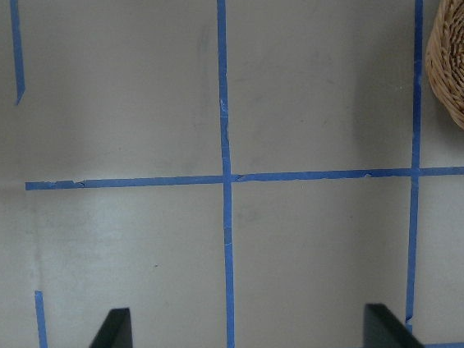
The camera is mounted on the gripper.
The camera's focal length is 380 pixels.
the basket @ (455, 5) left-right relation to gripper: Right
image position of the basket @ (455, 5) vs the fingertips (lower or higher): Higher
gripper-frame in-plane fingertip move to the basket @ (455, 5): Right 23.3 cm, up 21.4 cm
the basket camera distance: 38.9 cm
